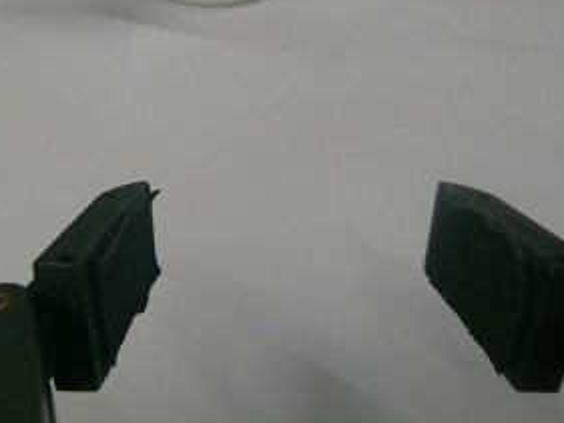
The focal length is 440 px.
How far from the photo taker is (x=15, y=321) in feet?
0.197

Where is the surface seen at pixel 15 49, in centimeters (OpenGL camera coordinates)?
(-21.8, 13.3, -33.8)

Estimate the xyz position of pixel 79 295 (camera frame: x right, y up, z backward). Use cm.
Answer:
(-3.2, -1.3, -6.6)

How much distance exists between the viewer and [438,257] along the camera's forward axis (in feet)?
0.327

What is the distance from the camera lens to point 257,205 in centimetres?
18.8

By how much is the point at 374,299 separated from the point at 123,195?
0.096 m

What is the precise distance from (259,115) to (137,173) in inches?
2.87

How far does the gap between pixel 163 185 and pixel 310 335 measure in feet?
0.335

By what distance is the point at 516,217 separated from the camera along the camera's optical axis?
8.4 centimetres

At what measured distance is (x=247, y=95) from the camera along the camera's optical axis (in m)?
0.252

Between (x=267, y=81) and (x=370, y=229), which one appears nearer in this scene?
(x=370, y=229)

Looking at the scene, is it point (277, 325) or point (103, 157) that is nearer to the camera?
point (277, 325)

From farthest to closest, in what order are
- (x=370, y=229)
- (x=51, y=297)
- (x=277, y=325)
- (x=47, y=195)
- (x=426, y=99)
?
(x=426, y=99), (x=47, y=195), (x=370, y=229), (x=277, y=325), (x=51, y=297)

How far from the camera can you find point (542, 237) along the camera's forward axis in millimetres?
77

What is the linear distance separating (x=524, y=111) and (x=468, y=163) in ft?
0.170

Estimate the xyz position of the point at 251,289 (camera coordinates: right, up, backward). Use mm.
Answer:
(-11, -28, -158)

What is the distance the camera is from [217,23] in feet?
1.095

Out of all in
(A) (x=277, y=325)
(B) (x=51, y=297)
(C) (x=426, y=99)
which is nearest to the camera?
(B) (x=51, y=297)

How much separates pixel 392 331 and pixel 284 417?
44mm

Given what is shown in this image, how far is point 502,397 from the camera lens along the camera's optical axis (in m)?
0.127

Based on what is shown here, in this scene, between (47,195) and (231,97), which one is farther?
(231,97)

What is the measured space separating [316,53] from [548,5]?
0.536 feet

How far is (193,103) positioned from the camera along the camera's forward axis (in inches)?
9.92
